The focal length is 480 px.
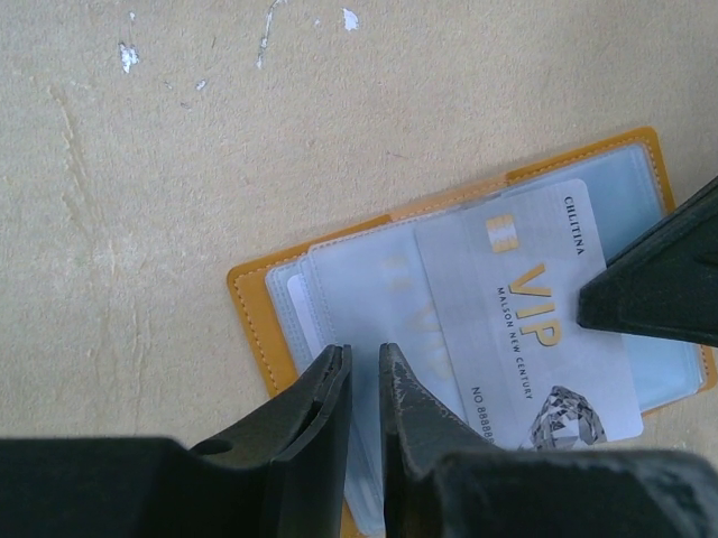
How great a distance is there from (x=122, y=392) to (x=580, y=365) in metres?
0.150

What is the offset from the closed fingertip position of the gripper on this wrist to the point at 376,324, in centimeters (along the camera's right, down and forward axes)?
(0.4, -0.8, 0.9)

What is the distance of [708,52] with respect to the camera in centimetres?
17.6

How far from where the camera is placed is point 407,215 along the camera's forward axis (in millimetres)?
166

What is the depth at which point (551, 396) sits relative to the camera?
15.6cm

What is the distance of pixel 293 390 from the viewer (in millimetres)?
102

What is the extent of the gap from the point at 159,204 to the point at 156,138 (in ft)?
0.068

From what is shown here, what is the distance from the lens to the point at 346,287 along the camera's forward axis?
0.158 meters

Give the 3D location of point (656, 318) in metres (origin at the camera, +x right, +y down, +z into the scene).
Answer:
(0.085, 0.014, 0.132)

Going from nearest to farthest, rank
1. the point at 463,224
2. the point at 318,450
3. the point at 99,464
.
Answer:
the point at 99,464, the point at 318,450, the point at 463,224

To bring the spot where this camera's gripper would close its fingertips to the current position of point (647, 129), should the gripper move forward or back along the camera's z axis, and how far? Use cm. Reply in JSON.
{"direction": "forward", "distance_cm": 2.6}

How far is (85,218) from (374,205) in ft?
0.299

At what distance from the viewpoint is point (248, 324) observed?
0.162 m

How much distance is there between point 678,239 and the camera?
0.125 metres

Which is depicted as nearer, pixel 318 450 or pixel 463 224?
pixel 318 450

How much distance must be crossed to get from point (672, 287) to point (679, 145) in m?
0.080

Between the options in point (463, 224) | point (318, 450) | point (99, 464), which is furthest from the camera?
point (463, 224)

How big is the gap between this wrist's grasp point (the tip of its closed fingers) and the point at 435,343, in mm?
25

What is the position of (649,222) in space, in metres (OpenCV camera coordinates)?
(0.105, -0.017, 0.167)

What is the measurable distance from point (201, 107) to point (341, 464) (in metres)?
0.117

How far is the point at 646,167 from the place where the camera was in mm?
172

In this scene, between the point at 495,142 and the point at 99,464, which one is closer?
the point at 99,464

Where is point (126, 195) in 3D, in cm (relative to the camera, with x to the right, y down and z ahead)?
(-7.3, -2.3, 15.6)

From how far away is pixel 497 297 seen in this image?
0.516 feet

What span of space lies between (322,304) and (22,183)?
0.098 metres

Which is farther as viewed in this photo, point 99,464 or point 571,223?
point 571,223

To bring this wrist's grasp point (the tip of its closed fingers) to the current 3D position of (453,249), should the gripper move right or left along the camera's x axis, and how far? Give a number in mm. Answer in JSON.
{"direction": "right", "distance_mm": 29}
